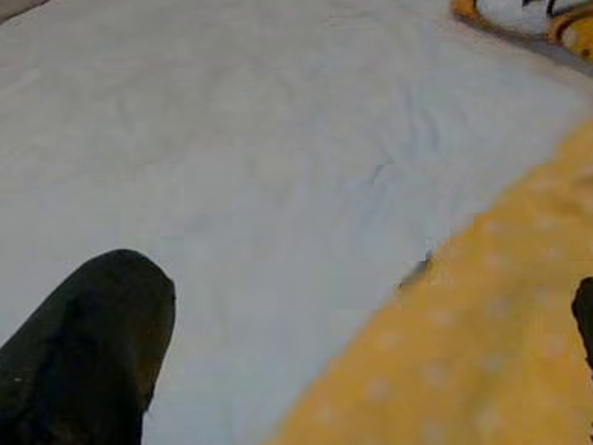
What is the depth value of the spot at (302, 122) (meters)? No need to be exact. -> about 0.55 meters
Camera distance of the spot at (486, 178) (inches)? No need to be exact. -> about 16 inches
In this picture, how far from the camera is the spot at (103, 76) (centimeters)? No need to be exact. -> about 77 centimeters
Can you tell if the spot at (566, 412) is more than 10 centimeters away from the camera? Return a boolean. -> true
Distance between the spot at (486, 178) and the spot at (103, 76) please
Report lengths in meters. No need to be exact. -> about 0.54 meters
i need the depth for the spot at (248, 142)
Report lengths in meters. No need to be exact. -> about 0.54 meters
